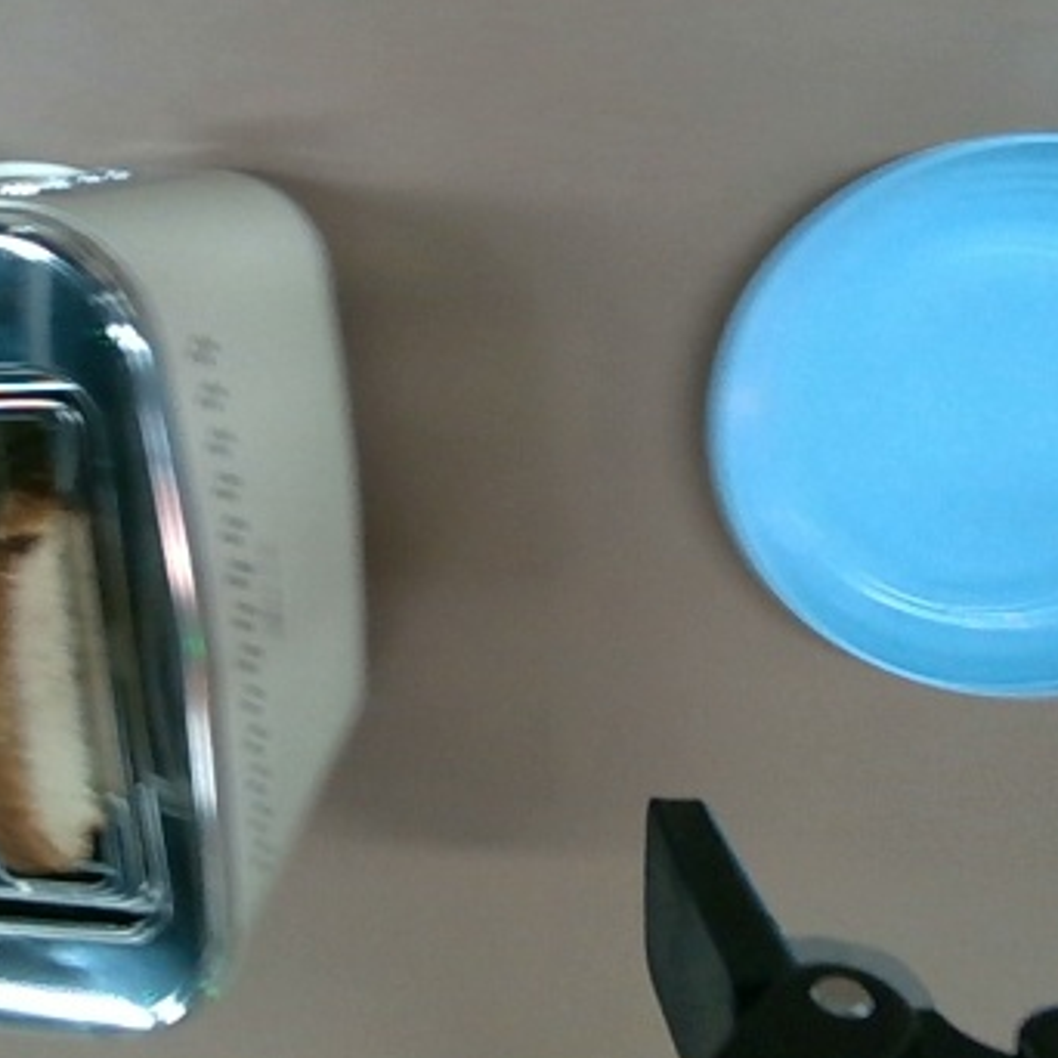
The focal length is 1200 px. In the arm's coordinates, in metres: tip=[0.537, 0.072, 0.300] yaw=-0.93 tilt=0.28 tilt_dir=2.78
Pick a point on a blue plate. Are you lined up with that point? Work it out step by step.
Blue plate: at (1028, 394)
Going straight down, the gripper lands at: (541, 346)
Error right in the picture ≈ 0.171 m
Error up in the picture ≈ -0.010 m
Picture right, in the arm's axes = (cos(yaw), sin(yaw)) = (cos(-0.93), sin(-0.93)) = (0.598, -0.802)
Picture up, in the arm's axes = (-sin(yaw), cos(yaw)) = (0.802, 0.598)
Move = error right * picture right + error up * picture up = 0.171 * (0.598, -0.802) + (-0.010) * (0.802, 0.598) = (0.094, -0.143) m
Goal = tip + move = (0.537, 0.072) + (0.094, -0.143) = (0.631, -0.071) m
Distance to move = sqrt(0.094^2 + (-0.143)^2) = 0.171 m
Lined up (within 0.02 m)? 0.171 >= 0.02, so no
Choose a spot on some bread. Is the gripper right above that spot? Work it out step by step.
Bread: at (26, 648)
Going straight down, the gripper lands at: (541, 346)
Error right in the picture ≈ -0.105 m
Error up in the picture ≈ -0.035 m
Picture right, in the arm's axes = (cos(yaw), sin(yaw)) = (cos(-0.93), sin(-0.93)) = (0.598, -0.802)
Picture up, in the arm's axes = (-sin(yaw), cos(yaw)) = (0.802, 0.598)
Move = error right * picture right + error up * picture up = -0.105 * (0.598, -0.802) + (-0.035) * (0.802, 0.598) = (-0.091, 0.063) m
Goal = tip + move = (0.537, 0.072) + (-0.091, 0.063) = (0.446, 0.135) m
Distance to move = sqrt((-0.091)^2 + 0.063^2) = 0.111 m
Lined up (within 0.02 m)? 0.111 >= 0.02, so no
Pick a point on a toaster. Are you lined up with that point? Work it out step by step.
Toaster: at (106, 344)
Going straight down, the gripper lands at: (541, 346)
Error right in the picture ≈ -0.090 m
Error up in the picture ≈ 0.036 m
Picture right, in the arm's axes = (cos(yaw), sin(yaw)) = (cos(-0.93), sin(-0.93)) = (0.598, -0.802)
Picture up, in the arm's axes = (-sin(yaw), cos(yaw)) = (0.802, 0.598)
Move = error right * picture right + error up * picture up = -0.090 * (0.598, -0.802) + 0.036 * (0.802, 0.598) = (-0.025, 0.094) m
Goal = tip + move = (0.537, 0.072) + (-0.025, 0.094) = (0.512, 0.166) m
Distance to move = sqrt((-0.025)^2 + 0.094^2) = 0.097 m
Lined up (within 0.02 m)? 0.097 >= 0.02, so no
